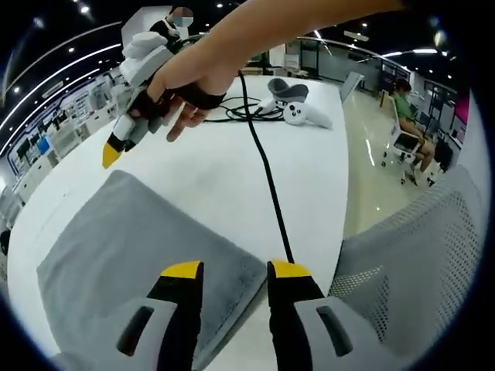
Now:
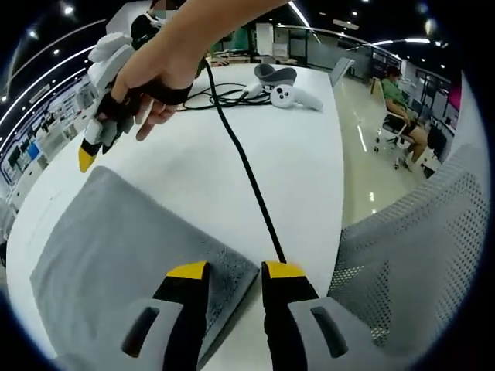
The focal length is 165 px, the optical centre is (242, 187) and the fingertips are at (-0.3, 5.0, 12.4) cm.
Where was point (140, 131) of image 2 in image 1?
[171, 132]
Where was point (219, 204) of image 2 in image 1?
[237, 211]
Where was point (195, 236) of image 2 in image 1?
[215, 239]
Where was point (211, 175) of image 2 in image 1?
[230, 185]
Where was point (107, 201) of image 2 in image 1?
[126, 203]
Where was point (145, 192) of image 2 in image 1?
[167, 198]
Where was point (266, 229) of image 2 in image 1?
[278, 233]
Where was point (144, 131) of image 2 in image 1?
[174, 133]
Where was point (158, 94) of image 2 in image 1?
[191, 98]
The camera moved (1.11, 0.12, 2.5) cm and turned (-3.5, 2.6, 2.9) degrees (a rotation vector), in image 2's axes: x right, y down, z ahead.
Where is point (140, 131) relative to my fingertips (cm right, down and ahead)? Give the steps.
Match in image 1: (171, 132)
Lens distortion: too large to triangulate
Estimated depth ≈ 18.9 cm
Right of the camera ≈ -14.4 cm
Down from the camera ≈ -7.9 cm
Offset = (right, down, depth) - fingertips = (-14.4, -7.9, 18.9) - (-0.3, 5.0, 12.4) = (-14.1, -12.9, 6.5) cm
Would closing now pinch that exact spot? no
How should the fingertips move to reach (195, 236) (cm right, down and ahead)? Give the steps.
Match in image 1: (215, 239)
Lens distortion: too large to triangulate
Estimated depth ≈ 15.5 cm
Right of the camera ≈ -4.8 cm
Down from the camera ≈ 4.8 cm
Offset = (right, down, depth) - fingertips = (-4.8, 4.8, 15.5) - (-0.3, 5.0, 12.4) = (-4.5, -0.2, 3.1) cm
Would closing now pinch that exact spot? no
